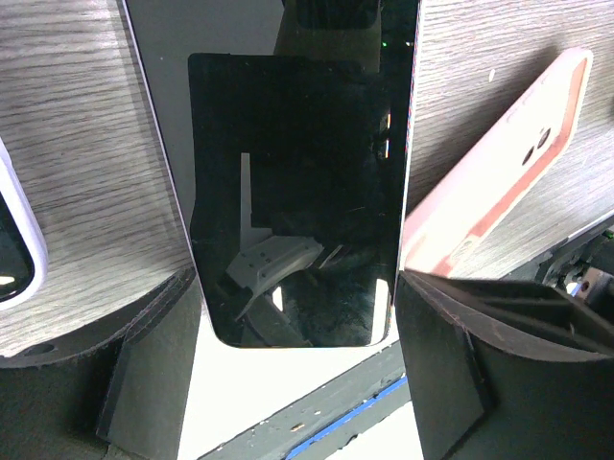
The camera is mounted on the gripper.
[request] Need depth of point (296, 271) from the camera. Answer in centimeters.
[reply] 14.0 centimeters.
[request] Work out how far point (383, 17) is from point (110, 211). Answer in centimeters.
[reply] It's about 10.3 centimeters.
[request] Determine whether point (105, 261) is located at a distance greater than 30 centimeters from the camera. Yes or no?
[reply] no
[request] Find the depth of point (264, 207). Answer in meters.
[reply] It's roughly 0.127 meters from the lens.
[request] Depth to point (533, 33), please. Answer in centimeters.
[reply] Maybe 19.7 centimeters.
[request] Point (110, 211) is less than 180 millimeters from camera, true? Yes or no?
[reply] yes
